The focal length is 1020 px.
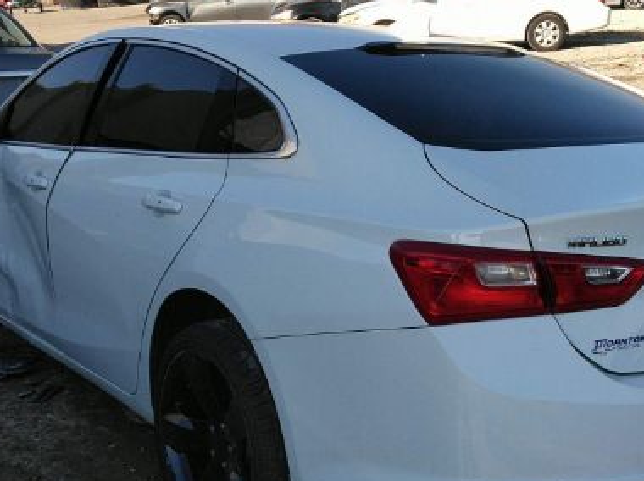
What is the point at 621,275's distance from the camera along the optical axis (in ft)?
7.79

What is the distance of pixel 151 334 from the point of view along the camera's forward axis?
10.8ft

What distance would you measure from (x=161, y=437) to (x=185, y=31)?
145 cm

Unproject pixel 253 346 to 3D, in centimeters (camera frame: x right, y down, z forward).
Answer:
(-19, 29, 278)

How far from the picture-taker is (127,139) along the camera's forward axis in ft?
11.9

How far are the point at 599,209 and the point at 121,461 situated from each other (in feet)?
7.43

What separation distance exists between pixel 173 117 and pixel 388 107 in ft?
2.81

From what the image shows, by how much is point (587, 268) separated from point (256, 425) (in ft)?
3.31

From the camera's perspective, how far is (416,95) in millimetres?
3078

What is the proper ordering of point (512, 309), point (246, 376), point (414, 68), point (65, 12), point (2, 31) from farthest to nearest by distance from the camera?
point (65, 12) → point (2, 31) → point (414, 68) → point (246, 376) → point (512, 309)

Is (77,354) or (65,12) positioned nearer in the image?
(77,354)

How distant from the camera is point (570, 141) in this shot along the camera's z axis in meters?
2.89

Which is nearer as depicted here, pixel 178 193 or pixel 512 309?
pixel 512 309

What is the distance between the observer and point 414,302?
2.37 metres

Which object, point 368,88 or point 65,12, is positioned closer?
point 368,88

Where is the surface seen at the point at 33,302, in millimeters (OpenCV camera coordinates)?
(-1181, 255, 4237)

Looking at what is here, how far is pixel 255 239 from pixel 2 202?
81.0 inches

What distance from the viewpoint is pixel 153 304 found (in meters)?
3.25

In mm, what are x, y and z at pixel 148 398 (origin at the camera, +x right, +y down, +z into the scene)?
(-576, 528, 3409)

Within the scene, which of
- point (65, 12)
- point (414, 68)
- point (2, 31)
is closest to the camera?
point (414, 68)

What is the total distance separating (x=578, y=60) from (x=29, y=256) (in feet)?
47.8

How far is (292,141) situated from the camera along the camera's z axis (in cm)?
293

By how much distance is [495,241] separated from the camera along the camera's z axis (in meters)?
2.33
